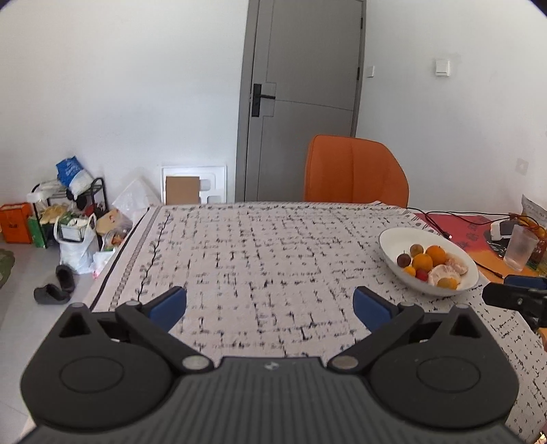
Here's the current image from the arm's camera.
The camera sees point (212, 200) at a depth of 179.4cm.
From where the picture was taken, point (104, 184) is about 158.2cm away.
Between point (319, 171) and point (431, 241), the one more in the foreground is point (431, 241).
